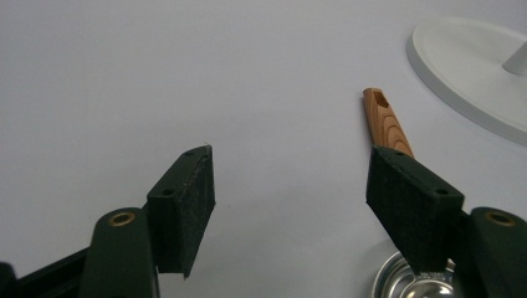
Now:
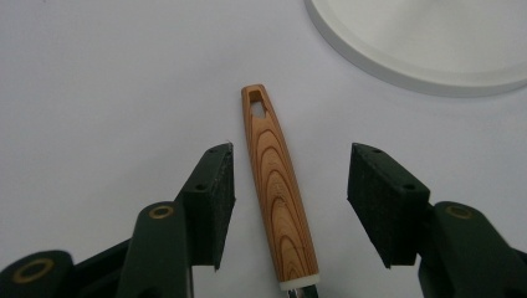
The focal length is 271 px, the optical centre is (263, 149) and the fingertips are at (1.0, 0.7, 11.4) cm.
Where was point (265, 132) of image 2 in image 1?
[389, 116]
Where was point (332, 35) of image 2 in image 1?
[433, 80]
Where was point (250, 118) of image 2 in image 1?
[375, 106]
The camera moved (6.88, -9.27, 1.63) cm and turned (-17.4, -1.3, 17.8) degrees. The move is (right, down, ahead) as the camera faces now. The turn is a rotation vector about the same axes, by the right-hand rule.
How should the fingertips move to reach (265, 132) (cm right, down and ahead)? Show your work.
In image 1: (389, 116)
Lens distortion: small
With the camera's turn undone = (389, 116) rotated by (17.4, 1.3, -17.8) degrees = (379, -18)
Parallax in y = -18 - 132 = -150 px
Pixels from centre = -18 - 149 = -167 px
Depth = (focal length * move down - pixels from centre * move ahead) / parallax = (271 * (-9.27) - (-167) * 1.63) / (-150) = (-2512.17 - (-272.21)) / (-150) = -2239.96 / (-150) = 14.9 cm
Right of the camera = (x - centre x) * depth / focal length = (265 - 263) * 14.9 / 271 = 0.1 cm
Down from the camera = (y - centre y) * depth / focal length = (132 - 149) * 14.9 / 271 = -0.9 cm
Offset = (right, down, depth) - fingertips = (0.1, -0.9, 14.9) - (1.0, 0.7, 11.4) = (-0.9, -1.6, 3.5) cm
Is that point where the fingertips would close? no
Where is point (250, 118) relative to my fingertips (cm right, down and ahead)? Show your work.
In image 1: (375, 106)
Lens distortion: small
With the camera's turn undone = (375, 106) rotated by (17.4, 1.3, -17.8) degrees = (362, -25)
Parallax in y = -25 - 118 = -143 px
Pixels from centre = -25 - 149 = -174 px
Depth = (focal length * move down - pixels from centre * move ahead) / parallax = (271 * (-9.27) - (-174) * 1.63) / (-143) = (-2512.17 - (-283.62)) / (-143) = -2228.55 / (-143) = 15.6 cm
Right of the camera = (x - centre x) * depth / focal length = (250 - 263) * 15.6 / 271 = -0.7 cm
Down from the camera = (y - centre y) * depth / focal length = (118 - 149) * 15.6 / 271 = -1.8 cm
Offset = (right, down, depth) - fingertips = (-0.7, -1.8, 15.6) - (1.0, 0.7, 11.4) = (-1.7, -2.5, 4.2) cm
Is that point where the fingertips would close? no
